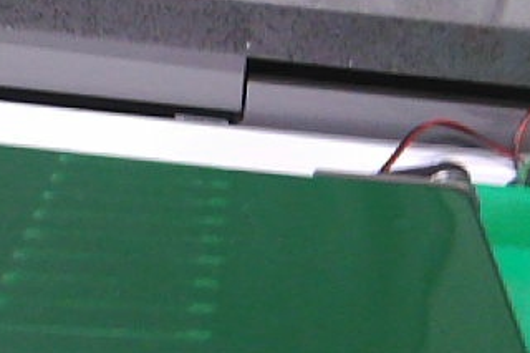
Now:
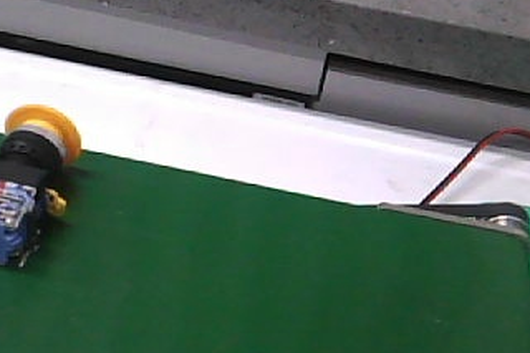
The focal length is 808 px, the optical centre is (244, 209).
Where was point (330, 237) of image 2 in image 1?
[265, 206]
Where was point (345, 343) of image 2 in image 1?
[292, 299]
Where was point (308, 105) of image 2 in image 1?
[232, 121]
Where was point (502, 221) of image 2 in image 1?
[443, 176]
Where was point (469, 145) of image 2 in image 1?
[399, 139]
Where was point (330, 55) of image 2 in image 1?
[249, 62]
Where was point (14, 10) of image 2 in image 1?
out of view
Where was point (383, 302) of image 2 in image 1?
[329, 259]
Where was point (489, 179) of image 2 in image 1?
hidden
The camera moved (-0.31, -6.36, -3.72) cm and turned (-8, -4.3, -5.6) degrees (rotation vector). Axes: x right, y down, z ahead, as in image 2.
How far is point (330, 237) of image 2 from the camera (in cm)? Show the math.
Match in image 1: (265, 206)
Lens distortion: small
Without the rotation = (265, 206) rotated by (8, 4.3, 5.6) degrees = (332, 97)
Parallax in y = 97 - 237 = -140 px
Pixels from centre = 97 - 209 = -112 px
Depth = (focal length * move down - pixels from centre * move ahead) / parallax = (808 * (-6.36) - (-112) * (-3.72)) / (-140) = (-5138.88 - 416.64) / (-140) = -5555.52 / (-140) = 39.7 cm
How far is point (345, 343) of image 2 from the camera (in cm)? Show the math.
Match in image 1: (292, 299)
Lens distortion: small
Without the rotation = (292, 299) rotated by (8, 4.3, 5.6) degrees = (349, 193)
Parallax in y = 193 - 343 = -150 px
Pixels from centre = 193 - 209 = -16 px
Depth = (focal length * move down - pixels from centre * move ahead) / parallax = (808 * (-6.36) - (-16) * (-3.72)) / (-150) = (-5138.88 - 59.52) / (-150) = -5198.4 / (-150) = 34.7 cm
